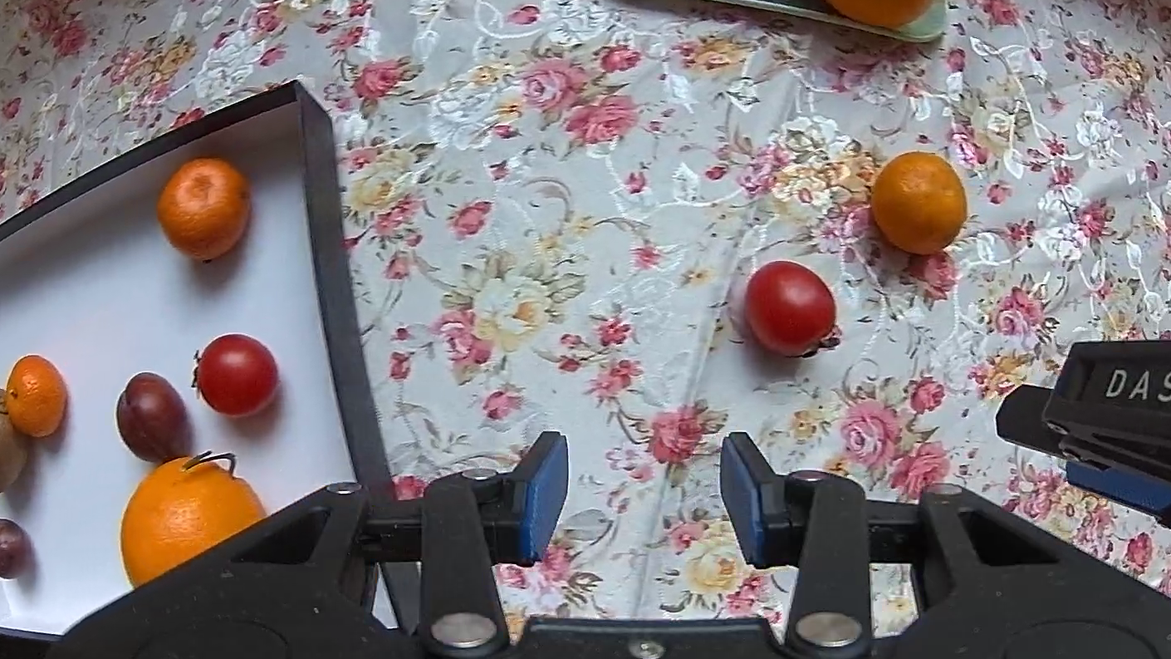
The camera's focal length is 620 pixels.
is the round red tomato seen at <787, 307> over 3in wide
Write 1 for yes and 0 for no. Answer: 0
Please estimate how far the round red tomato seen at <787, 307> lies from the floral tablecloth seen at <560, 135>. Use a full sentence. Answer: The actual distance between the round red tomato seen at <787, 307> and the floral tablecloth seen at <560, 135> is close to 0.118m.
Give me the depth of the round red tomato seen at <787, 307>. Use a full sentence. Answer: Relative to the camera, the round red tomato seen at <787, 307> sits at a depth of 0.223m.
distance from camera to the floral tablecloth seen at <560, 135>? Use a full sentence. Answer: From the lens, the floral tablecloth seen at <560, 135> is about 0.253m away.
